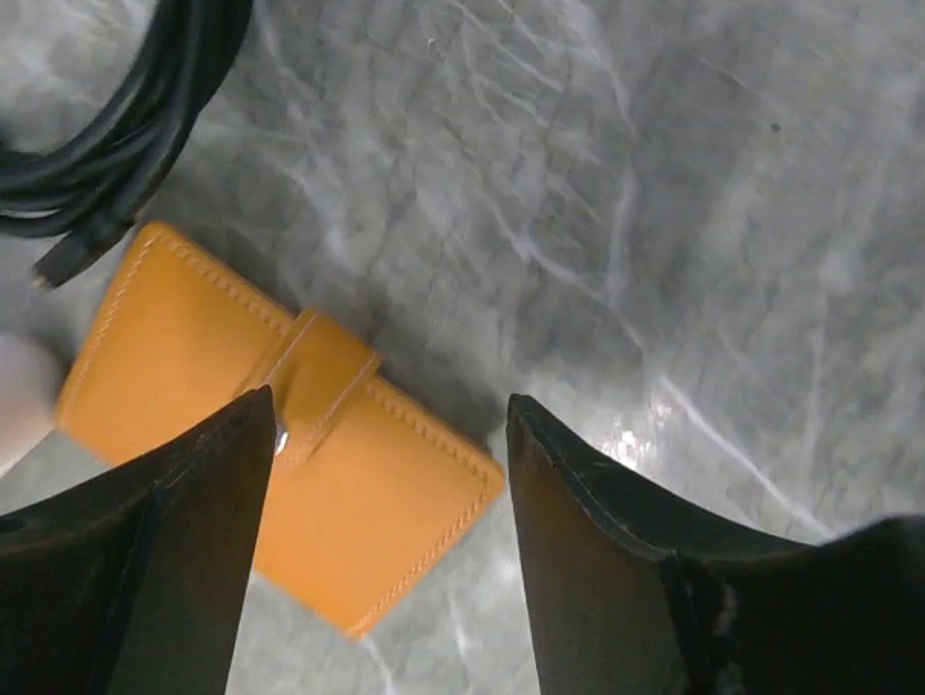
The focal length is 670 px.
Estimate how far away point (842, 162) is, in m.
0.129
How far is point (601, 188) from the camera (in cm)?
14.2
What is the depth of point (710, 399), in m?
0.153
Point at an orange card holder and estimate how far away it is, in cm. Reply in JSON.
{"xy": [384, 483], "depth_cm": 16.7}
